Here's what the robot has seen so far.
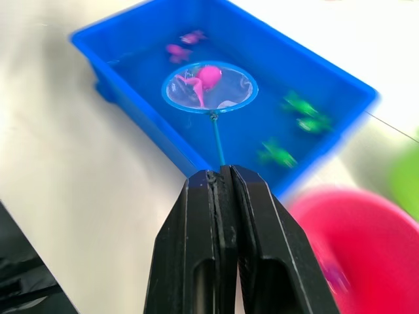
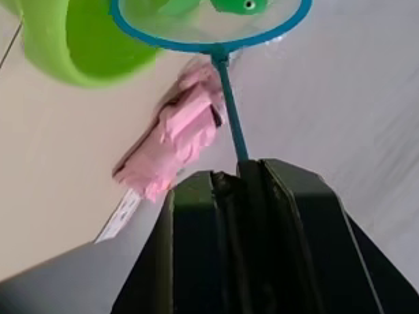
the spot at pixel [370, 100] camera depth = 689 mm.
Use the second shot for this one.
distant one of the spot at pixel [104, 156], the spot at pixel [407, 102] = The spot at pixel [407, 102].
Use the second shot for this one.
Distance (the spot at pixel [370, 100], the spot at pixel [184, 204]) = 654 mm.
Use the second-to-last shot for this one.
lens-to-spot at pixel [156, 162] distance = 299 mm.
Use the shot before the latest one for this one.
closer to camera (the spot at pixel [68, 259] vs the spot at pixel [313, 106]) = The spot at pixel [68, 259].
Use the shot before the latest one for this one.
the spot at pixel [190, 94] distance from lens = 199 mm.
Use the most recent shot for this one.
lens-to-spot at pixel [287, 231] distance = 70 mm.
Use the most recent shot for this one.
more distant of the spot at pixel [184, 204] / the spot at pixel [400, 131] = The spot at pixel [400, 131].
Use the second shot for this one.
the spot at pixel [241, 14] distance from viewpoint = 195 mm.
